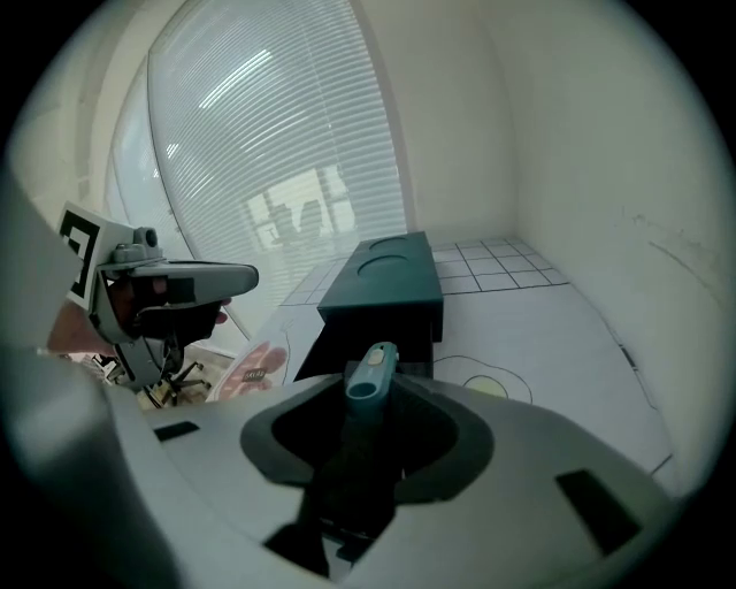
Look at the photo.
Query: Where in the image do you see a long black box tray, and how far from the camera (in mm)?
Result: (365, 344), 219 millimeters
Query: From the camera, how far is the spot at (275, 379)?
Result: 211 millimeters.
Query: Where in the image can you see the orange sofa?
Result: This image doesn't seem to have an orange sofa in it.
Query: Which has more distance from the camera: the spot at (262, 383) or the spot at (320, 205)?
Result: The spot at (320, 205).
